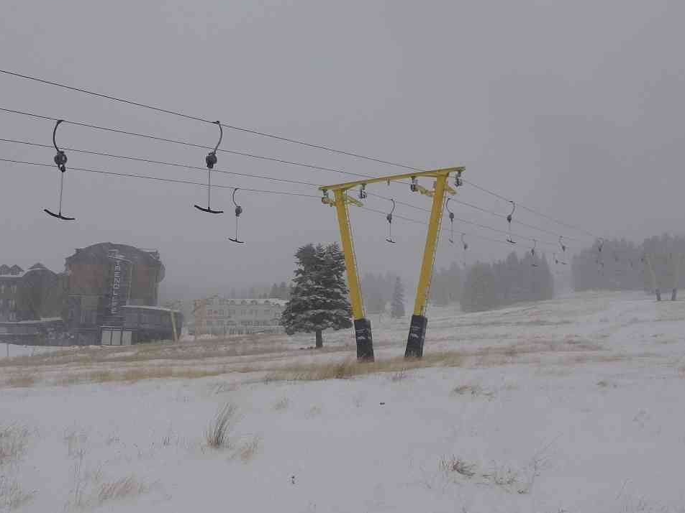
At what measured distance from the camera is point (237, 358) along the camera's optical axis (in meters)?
30.1

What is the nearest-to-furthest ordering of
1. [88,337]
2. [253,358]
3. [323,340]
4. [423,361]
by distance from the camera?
[423,361] < [253,358] < [323,340] < [88,337]

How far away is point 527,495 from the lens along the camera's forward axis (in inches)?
233

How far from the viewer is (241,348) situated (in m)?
42.0

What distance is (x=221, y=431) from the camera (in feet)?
22.0

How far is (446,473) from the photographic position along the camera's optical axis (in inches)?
246

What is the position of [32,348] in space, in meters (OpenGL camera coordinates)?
(-38.07, -11.40, -56.57)

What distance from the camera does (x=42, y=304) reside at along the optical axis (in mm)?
72999

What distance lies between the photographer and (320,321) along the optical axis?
39.7m

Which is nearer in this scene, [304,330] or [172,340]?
[304,330]

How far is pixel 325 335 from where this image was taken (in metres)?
58.2

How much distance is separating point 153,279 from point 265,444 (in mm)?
70495

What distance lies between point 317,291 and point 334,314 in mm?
2236

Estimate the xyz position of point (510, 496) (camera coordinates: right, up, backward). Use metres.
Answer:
(1.82, -2.67, -5.87)

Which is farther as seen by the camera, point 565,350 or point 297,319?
point 297,319

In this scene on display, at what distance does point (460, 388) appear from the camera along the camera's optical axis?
11.0 metres

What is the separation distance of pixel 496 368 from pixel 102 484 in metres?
11.8

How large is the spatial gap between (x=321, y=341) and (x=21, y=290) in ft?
192

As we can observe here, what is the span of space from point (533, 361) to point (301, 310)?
2504 centimetres

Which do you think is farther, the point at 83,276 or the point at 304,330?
the point at 83,276

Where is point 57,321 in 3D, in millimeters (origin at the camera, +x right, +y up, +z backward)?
(-41513, -9568, -67755)

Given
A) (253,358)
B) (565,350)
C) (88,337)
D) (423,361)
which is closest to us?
(423,361)

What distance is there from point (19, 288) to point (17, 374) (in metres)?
65.9
